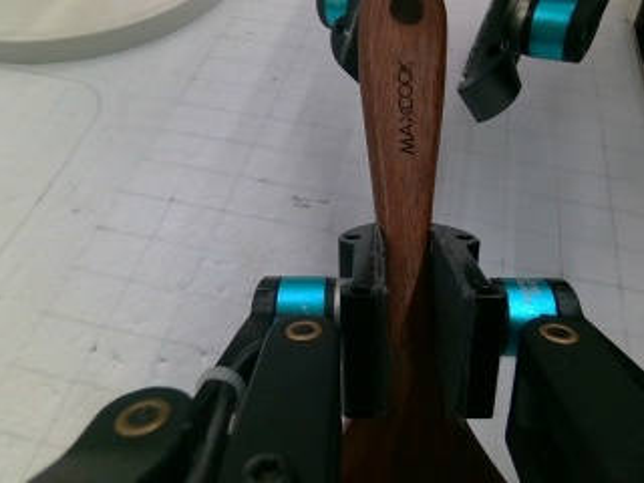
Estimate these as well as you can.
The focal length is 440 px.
Operator: Depth to pixel (341,220), please. (Unit: inches) Digits only.
Robot: 7.4
Operator: nearer the camera? pixel (628,266) or the dark brown wooden spatula seen at (399,121)
Robot: dark brown wooden spatula seen at (399,121)
Operator: Where along the depth axis is pixel (244,65), counting from the camera? (Unit: inches) Digits only.
Robot: 9.6
Operator: Pixel (520,21) further away than pixel (626,373)? True or false?
Robot: true
